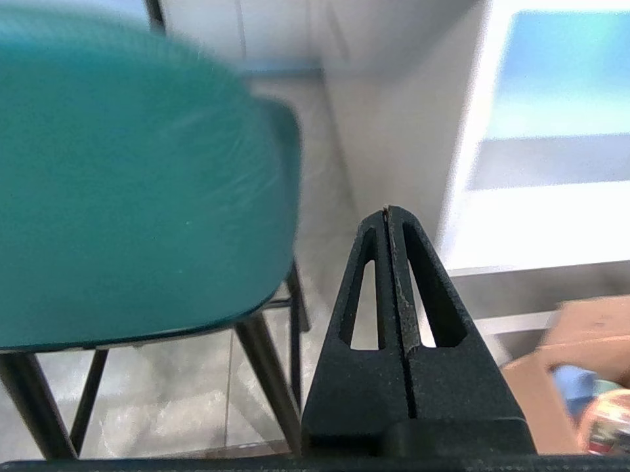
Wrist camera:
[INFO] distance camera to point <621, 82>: 73.5 centimeters
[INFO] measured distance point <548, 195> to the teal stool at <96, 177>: 67.1 centimeters
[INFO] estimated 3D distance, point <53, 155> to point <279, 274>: 20.8 centimeters
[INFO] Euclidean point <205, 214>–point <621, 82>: 82.3 centimeters
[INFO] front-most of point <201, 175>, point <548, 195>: Point <201, 175>
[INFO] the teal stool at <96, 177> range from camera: 26.6 centimeters
